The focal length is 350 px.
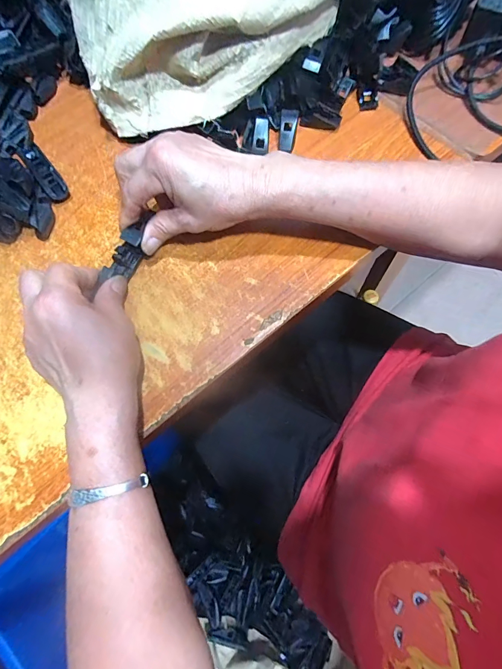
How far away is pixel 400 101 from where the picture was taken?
14.63 inches

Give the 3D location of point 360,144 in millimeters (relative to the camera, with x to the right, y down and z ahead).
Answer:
(113, -196, 362)

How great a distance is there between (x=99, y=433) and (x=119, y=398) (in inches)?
1.00

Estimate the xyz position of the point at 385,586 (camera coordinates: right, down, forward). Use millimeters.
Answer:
(75, 141, 196)

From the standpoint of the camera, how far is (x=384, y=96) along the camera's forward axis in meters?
0.376

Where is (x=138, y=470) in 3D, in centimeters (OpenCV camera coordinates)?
(-7.5, 9.0, 23.3)

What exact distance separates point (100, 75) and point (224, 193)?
8.10 inches

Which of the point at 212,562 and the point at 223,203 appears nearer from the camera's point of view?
the point at 223,203

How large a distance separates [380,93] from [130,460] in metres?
0.432

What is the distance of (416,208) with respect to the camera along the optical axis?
26.2 centimetres

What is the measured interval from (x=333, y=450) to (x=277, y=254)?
22.7cm

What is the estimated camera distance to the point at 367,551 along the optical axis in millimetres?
225

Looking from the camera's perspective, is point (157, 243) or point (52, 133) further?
point (52, 133)

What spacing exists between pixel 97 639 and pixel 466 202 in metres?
0.359

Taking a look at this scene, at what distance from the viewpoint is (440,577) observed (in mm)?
181

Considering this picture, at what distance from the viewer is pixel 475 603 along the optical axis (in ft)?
0.543

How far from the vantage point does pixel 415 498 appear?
8.49 inches

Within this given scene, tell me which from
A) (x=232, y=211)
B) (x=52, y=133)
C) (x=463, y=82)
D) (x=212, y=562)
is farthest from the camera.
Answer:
(x=212, y=562)

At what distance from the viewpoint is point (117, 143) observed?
15.21 inches

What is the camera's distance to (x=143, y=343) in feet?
0.999

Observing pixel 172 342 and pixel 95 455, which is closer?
pixel 95 455

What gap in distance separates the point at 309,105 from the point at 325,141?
0.039m

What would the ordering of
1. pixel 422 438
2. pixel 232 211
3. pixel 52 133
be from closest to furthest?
pixel 422 438
pixel 232 211
pixel 52 133
